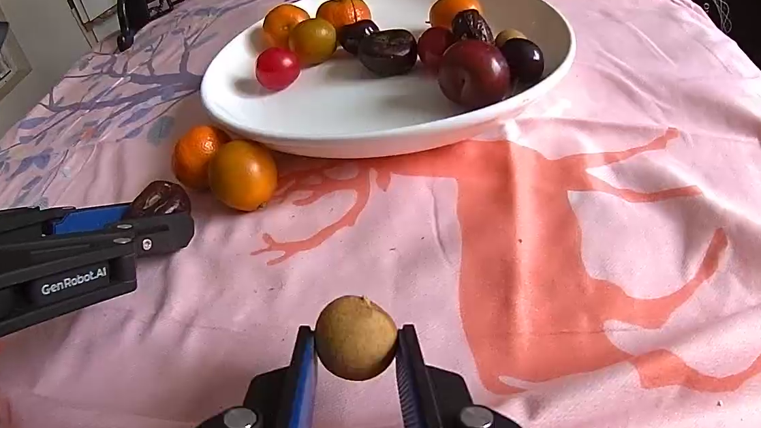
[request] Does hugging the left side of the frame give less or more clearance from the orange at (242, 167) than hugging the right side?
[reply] less
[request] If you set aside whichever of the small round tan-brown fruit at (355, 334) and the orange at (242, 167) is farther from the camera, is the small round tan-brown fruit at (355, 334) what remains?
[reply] yes
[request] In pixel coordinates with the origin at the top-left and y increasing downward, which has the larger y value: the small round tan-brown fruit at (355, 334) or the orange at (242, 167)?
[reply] the small round tan-brown fruit
